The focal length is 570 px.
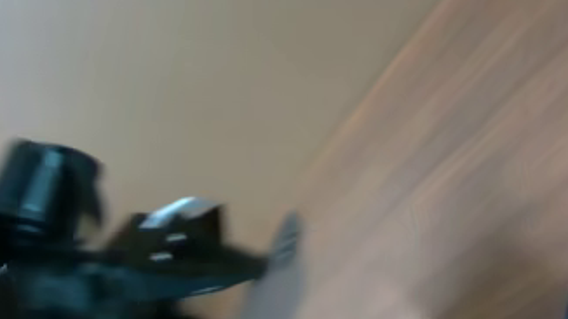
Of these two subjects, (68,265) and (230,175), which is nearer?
(68,265)

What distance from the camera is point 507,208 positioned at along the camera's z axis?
360 millimetres

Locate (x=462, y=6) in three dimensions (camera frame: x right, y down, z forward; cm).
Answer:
(17.6, -15.1, 54.0)

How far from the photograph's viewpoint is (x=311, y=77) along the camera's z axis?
2.338 ft

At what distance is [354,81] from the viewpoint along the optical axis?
2.322ft

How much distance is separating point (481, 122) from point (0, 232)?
351mm

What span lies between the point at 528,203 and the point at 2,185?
1.140 ft

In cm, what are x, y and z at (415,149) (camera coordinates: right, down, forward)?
(12.0, -1.0, 51.5)

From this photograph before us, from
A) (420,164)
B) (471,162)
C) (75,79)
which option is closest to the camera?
(471,162)

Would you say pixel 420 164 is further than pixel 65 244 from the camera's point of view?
Yes

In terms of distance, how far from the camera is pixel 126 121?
0.81 meters

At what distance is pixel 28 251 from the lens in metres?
0.38

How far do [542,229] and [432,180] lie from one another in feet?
0.47

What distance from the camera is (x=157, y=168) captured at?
2.885 ft

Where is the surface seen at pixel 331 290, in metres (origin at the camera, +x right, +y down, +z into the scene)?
(0.047, 0.125, 0.561)

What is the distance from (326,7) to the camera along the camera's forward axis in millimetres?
638

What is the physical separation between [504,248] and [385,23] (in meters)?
0.36

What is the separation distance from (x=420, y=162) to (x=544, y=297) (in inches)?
8.02

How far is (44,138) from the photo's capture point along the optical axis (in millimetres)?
867

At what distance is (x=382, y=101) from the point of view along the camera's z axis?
64.1 centimetres

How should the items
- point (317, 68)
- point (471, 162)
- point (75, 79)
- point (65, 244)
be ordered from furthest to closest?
point (75, 79) → point (317, 68) → point (471, 162) → point (65, 244)

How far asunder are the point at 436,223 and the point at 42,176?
286 mm

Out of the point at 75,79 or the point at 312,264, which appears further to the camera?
the point at 75,79
